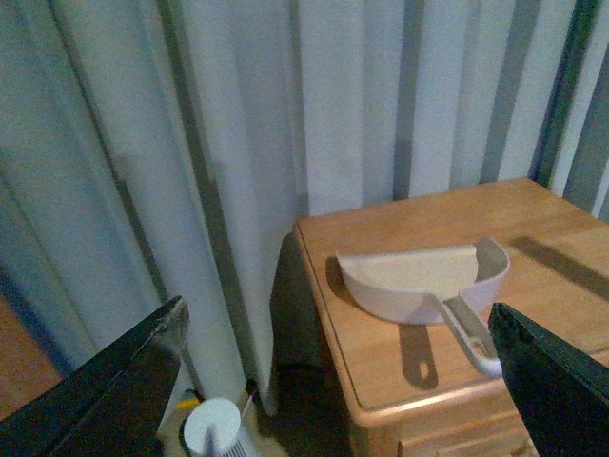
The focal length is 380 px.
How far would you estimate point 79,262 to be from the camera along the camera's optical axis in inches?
24.23

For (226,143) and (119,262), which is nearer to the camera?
(226,143)

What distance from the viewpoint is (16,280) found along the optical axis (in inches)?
21.31

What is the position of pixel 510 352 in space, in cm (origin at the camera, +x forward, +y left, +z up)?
(9.2, -5.1, -2.9)

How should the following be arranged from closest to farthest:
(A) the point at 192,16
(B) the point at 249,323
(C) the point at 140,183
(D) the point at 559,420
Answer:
(D) the point at 559,420
(A) the point at 192,16
(C) the point at 140,183
(B) the point at 249,323

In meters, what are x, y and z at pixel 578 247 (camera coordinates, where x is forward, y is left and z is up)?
(0.564, -0.411, -0.020)

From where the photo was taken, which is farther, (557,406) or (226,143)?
(226,143)

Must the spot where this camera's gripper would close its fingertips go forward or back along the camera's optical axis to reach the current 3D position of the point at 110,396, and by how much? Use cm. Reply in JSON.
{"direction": "back", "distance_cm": 3.3}

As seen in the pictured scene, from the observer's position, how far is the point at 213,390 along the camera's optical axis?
0.860 metres

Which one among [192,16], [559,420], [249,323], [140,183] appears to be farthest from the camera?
[249,323]

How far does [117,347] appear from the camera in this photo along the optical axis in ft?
0.259

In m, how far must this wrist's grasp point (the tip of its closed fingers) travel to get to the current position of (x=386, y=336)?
0.389

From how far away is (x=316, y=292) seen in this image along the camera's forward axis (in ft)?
1.789

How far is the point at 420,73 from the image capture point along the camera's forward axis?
1.984 ft

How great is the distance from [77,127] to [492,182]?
0.746 meters

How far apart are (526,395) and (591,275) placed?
0.546 m

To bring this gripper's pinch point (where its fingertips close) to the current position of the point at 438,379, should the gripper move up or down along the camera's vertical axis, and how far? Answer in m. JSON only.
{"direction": "down", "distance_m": 0.136}

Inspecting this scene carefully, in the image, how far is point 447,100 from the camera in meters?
0.633

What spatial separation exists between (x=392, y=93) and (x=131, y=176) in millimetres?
438

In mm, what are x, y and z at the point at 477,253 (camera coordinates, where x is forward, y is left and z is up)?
(567, -260, -30)

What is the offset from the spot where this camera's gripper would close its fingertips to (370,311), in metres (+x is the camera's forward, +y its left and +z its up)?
(0.389, -0.077, -0.079)

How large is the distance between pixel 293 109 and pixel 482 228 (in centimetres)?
37.0

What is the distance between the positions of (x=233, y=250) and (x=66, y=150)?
296mm

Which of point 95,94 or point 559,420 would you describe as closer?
point 559,420

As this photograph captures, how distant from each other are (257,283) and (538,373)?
64.5 cm

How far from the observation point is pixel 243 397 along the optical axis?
934mm

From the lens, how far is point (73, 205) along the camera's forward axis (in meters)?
0.586
